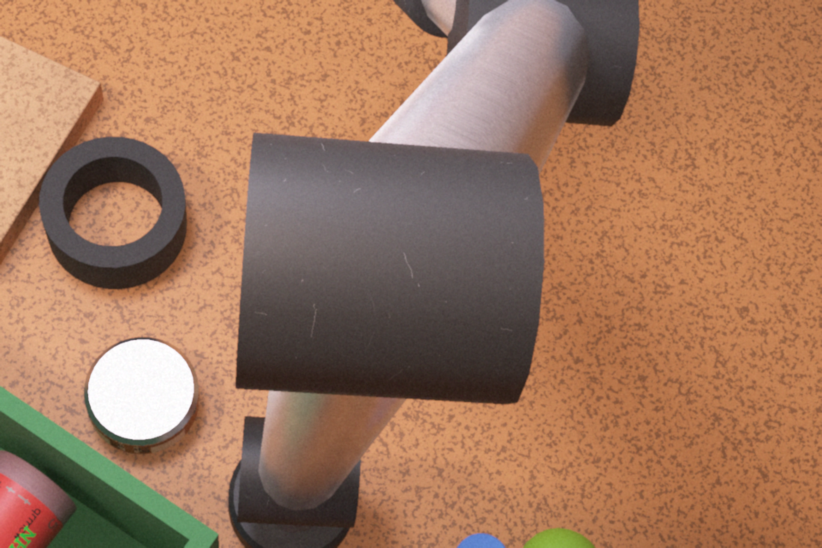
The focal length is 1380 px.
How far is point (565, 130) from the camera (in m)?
1.197
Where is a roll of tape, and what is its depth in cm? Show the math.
Position in the image: (95, 172)
Endpoints: (113, 136), (113, 288)
Apparent span = 288 - 136 = 152 px
Physical span ≈ 12.0 cm
Distance from the camera = focal length * physical span / apparent span = 1380 * 12.0 / 152 = 108.9 cm
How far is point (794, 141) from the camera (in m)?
1.222
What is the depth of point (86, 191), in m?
1.117
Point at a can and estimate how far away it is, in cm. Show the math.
Position in the image: (141, 395)
Endpoints: (124, 339), (160, 450)
Apparent span = sqrt((160 - 124)^2 + (450 - 339)^2) = 117 px
Physical span ≈ 8.8 cm
Distance from the camera = focal length * physical span / apparent span = 1380 * 8.8 / 117 = 103.8 cm
